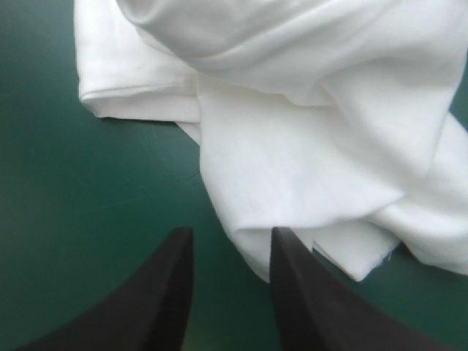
Q1. Robot, how far forward along the approach axis is the cloth near <324, 128> from your fingertips? Measure in cm. Tell me briefly.
A1. 5.4 cm or so.

Q2. In the picture from the camera on the wrist, what's the up/down difference between the cloth near <324, 128> and the gripper's direction line? Measure in cm. Tell me briefly.
A2. 2.7 cm up in the wrist view.

Q3. Relative to my fingertips, how far to the side is the cloth near <324, 128>? Measure in cm. Tell me briefly.
A3. 4.0 cm right, approximately.

